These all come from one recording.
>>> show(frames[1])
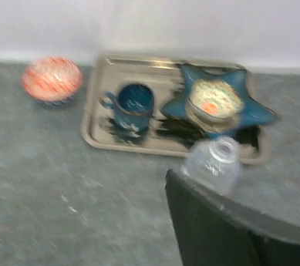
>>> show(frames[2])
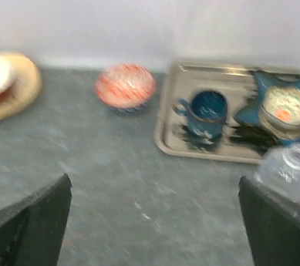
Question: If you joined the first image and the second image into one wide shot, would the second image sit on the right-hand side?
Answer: No

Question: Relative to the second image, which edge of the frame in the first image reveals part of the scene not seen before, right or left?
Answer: Right

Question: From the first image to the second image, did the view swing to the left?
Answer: Yes

